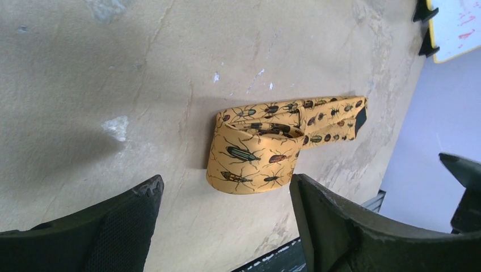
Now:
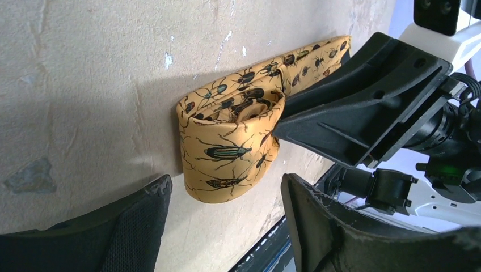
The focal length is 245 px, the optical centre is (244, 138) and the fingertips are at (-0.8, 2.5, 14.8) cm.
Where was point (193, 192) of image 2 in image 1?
[209, 178]
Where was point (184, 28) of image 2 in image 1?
[231, 59]
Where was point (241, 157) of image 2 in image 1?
[250, 161]
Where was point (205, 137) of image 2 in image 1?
[229, 138]
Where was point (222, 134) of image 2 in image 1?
[241, 138]
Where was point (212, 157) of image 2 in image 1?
[230, 153]
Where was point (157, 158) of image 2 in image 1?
[191, 144]
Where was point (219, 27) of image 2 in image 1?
[255, 64]
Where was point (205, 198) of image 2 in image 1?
[216, 185]
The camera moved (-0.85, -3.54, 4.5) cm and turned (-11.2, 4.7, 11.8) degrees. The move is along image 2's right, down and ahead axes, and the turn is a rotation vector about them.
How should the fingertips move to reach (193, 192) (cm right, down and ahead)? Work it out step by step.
Match in image 1: (209, 178)
Lens distortion: small
With the camera's turn undone = (209, 178) rotated by (11.2, -4.7, -11.8) degrees = (193, 139)
Parallax in y = 139 - 192 = -53 px
Pixels from centre = 139 - 138 = 1 px
Depth = (focal length * move down - pixels from centre * move ahead) / parallax = (245 * (-3.54) - 1 * 4.5) / (-53) = (-867.3 - 4.5) / (-53) = -871.8 / (-53) = 16.4 cm
Right of the camera = (x - centre x) * depth / focal length = (193 - 244) * 16.4 / 245 = -3.4 cm
Down from the camera = (y - centre y) * depth / focal length = (192 - 138) * 16.4 / 245 = 3.6 cm
Offset = (right, down, depth) - fingertips = (-3.4, 3.6, 16.4) - (-0.8, 2.5, 14.8) = (-2.6, 1.1, 1.6) cm
Between the fingers? no
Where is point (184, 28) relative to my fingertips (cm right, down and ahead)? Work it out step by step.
Match in image 1: (231, 59)
Lens distortion: small
With the camera's turn undone = (231, 59) rotated by (11.2, -4.7, -11.8) degrees = (186, 8)
Parallax in y = 8 - 28 = -20 px
Pixels from centre = 8 - 138 = -130 px
Depth = (focal length * move down - pixels from centre * move ahead) / parallax = (245 * (-3.54) - (-130) * 4.5) / (-20) = (-867.3 - (-585)) / (-20) = -282.3 / (-20) = 14.1 cm
Right of the camera = (x - centre x) * depth / focal length = (184 - 244) * 14.1 / 245 = -3.5 cm
Down from the camera = (y - centre y) * depth / focal length = (28 - 138) * 14.1 / 245 = -6.3 cm
Offset = (right, down, depth) - fingertips = (-3.5, -6.3, 14.1) - (-0.8, 2.5, 14.8) = (-2.7, -8.8, -0.7) cm
Between the fingers? no
